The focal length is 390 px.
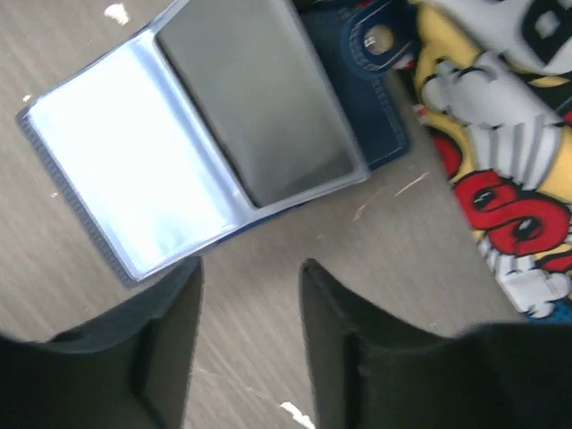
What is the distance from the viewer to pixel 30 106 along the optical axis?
6.65 inches

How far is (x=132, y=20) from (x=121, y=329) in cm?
14.6

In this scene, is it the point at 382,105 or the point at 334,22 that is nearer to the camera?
the point at 334,22

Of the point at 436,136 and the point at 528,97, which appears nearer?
the point at 528,97

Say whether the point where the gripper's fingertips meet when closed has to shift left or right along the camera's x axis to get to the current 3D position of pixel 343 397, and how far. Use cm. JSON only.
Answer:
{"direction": "right", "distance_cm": 2.6}

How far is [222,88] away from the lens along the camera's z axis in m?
0.152

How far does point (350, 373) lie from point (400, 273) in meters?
0.128

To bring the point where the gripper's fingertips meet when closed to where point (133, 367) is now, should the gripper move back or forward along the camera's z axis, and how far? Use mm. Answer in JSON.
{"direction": "back", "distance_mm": 82}

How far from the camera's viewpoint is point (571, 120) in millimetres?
152

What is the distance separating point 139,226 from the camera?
18.2 centimetres

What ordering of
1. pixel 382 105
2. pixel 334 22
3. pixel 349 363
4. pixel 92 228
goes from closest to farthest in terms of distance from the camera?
pixel 349 363 → pixel 334 22 → pixel 382 105 → pixel 92 228

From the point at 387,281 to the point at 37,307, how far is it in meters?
0.200

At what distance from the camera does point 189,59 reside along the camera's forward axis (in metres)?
0.152

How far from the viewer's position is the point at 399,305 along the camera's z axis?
19.9cm

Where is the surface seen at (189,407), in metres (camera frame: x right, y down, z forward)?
(-0.059, 0.118, 0.229)

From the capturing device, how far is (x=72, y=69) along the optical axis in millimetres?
175

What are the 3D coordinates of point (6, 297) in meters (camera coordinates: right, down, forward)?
(-0.167, 0.049, 0.216)

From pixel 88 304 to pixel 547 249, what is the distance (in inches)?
9.12

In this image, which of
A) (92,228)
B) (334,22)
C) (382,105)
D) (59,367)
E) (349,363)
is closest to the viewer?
(59,367)

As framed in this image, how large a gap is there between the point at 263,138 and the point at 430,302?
0.385ft

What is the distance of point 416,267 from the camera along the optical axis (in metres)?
0.193

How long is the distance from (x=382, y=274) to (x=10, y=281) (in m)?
0.210

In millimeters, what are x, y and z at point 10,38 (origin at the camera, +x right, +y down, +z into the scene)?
(-130, -83, 172)

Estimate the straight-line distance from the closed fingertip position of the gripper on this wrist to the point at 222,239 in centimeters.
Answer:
4.5

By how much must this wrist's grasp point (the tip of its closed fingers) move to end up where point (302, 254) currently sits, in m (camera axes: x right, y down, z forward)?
(0.023, 0.000, 0.046)

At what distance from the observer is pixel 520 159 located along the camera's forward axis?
0.151 meters

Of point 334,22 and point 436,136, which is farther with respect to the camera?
point 436,136
